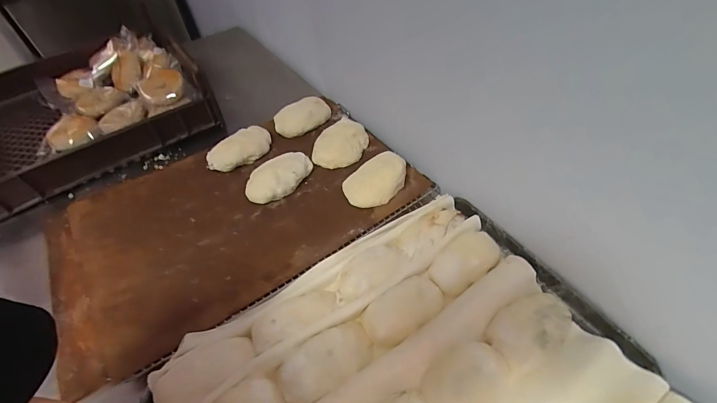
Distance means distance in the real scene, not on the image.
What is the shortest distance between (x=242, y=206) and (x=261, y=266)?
13.9cm

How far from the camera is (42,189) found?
26.51 inches

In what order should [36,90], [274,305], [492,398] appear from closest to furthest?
[492,398]
[274,305]
[36,90]

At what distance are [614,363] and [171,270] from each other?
0.669m

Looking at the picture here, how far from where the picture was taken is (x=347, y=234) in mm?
636

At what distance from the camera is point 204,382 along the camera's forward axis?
1.526 feet

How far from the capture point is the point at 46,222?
0.651m

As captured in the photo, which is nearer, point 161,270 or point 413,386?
point 413,386

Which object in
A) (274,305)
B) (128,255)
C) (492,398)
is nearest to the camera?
(492,398)

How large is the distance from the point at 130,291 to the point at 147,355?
0.367 feet

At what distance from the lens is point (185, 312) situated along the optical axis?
1.761ft

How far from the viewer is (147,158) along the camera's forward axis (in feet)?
2.539

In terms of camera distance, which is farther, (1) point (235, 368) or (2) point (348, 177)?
(2) point (348, 177)

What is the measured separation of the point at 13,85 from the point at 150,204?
0.545 meters

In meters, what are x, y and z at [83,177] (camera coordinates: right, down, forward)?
(-0.554, -0.049, 0.712)

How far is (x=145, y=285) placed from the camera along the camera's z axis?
0.564 meters

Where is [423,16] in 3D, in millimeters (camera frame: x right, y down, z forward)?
(80, -229, 438)

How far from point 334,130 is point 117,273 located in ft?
1.530

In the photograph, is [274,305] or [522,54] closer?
[274,305]

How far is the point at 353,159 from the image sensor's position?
0.734 meters

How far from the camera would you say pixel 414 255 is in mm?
576

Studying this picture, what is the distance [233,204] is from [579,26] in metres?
0.676

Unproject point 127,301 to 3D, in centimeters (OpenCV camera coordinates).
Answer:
(-35.4, 15.4, 54.1)
